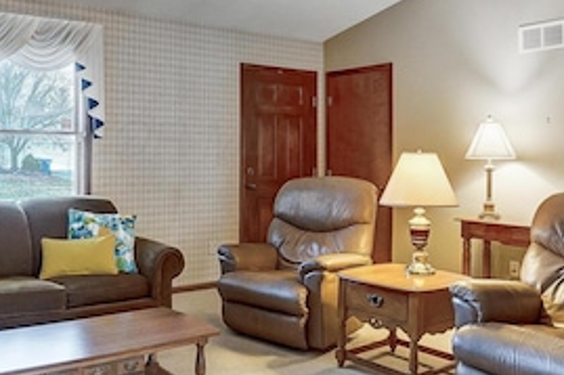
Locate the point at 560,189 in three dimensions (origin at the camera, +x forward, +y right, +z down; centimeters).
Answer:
(517, 198, -1)

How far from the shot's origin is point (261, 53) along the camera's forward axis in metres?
6.35

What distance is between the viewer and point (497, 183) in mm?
5520

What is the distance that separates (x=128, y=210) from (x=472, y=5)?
3351 mm

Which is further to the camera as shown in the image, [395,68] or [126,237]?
[395,68]

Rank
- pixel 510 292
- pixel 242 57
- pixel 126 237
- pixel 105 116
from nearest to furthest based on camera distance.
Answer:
1. pixel 510 292
2. pixel 126 237
3. pixel 105 116
4. pixel 242 57

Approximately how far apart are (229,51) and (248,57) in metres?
0.22

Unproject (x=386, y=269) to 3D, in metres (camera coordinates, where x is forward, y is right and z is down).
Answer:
(4.19, 0.61, 0.49)

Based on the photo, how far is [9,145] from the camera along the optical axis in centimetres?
476

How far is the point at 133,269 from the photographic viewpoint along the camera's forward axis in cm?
441

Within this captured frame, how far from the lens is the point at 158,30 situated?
5.59 m

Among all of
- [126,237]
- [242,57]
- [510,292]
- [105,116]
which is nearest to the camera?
[510,292]

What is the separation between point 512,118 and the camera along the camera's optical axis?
17.9 ft

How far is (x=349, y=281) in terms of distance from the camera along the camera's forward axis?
13.0 ft

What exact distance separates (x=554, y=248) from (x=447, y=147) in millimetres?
2110

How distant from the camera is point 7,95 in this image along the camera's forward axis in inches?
186

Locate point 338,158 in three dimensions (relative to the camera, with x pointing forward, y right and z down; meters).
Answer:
(6.81, 0.54, -0.31)

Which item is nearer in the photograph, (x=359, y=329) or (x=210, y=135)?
(x=359, y=329)

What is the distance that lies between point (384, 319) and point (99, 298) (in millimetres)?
1714

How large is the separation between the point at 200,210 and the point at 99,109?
1.44m

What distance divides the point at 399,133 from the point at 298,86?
3.75 feet

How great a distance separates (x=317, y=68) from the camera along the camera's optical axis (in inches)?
270
